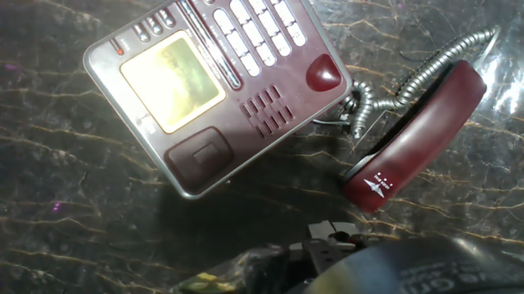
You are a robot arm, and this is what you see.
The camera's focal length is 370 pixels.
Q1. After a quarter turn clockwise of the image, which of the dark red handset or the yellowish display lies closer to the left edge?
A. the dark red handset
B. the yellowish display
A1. A

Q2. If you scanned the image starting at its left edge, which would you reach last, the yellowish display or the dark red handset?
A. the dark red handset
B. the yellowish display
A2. A

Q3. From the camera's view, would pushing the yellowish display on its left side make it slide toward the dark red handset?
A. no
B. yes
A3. B

